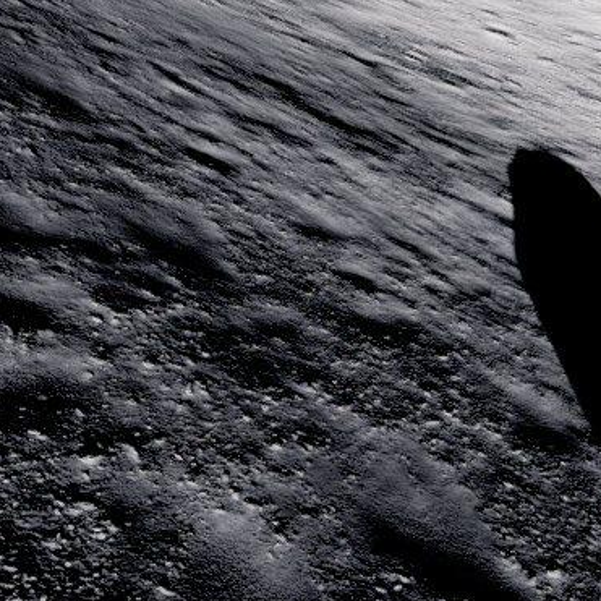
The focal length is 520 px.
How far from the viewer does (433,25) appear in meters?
25.0

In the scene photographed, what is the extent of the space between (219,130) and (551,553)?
8.28m

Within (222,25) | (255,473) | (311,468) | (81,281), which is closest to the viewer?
(255,473)

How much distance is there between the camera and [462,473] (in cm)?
444

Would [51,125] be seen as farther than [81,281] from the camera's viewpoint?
Yes

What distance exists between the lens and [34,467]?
10.0 ft

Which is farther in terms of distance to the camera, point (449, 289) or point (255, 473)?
point (449, 289)

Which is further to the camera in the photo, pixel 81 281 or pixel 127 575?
pixel 81 281

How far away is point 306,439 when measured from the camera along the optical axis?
4088mm

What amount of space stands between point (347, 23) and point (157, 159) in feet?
54.5

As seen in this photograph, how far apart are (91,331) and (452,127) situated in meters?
14.2

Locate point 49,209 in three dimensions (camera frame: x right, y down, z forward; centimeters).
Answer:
(-260, -91, 553)

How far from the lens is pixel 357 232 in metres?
8.23

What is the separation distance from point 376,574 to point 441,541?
2.28ft

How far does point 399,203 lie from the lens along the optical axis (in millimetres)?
9999

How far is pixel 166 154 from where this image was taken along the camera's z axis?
7.91m

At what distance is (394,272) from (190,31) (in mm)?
9958

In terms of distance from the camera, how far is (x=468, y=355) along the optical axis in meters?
6.32

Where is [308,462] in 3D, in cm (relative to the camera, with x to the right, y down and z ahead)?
(6, 126, 388)

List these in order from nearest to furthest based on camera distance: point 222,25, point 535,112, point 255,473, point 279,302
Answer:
point 255,473
point 279,302
point 222,25
point 535,112

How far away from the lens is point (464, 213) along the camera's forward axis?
10.9 m

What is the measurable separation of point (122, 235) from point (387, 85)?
13585 mm

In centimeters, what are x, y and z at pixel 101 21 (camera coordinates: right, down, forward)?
(-431, -595, 1204)
